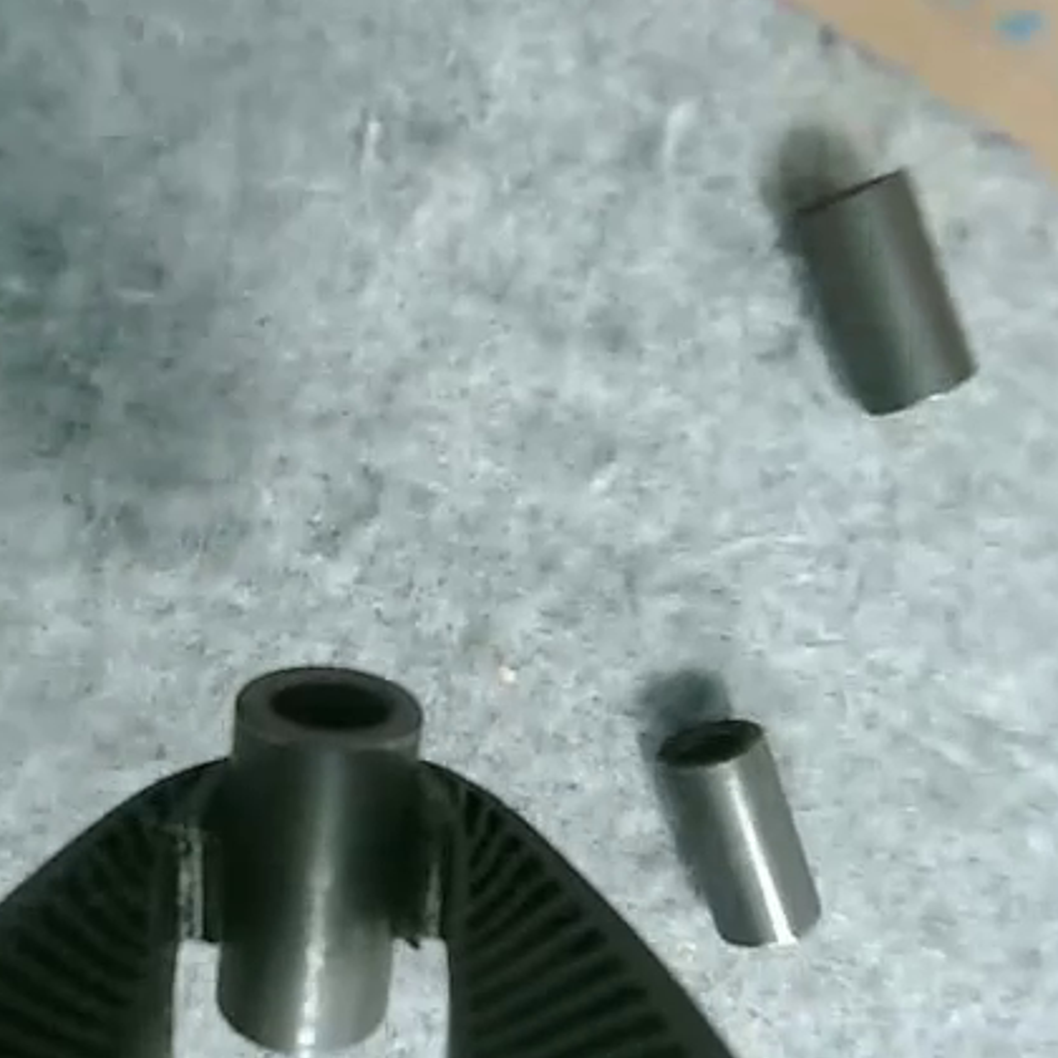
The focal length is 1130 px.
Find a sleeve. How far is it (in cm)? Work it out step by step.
Pixel: (323, 860)
Opposite edges: (313, 668), (321, 1048)
Apparent size = sqrt((321 - 313)^2 + (1048 - 668)^2) = 380 px
Physical size ≈ 4.0 cm
Distance = focal length * physical size / apparent size = 1130 * 4.0 / 380 = 11.9 cm
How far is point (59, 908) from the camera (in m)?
0.10
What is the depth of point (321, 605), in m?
0.18
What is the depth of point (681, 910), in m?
0.20
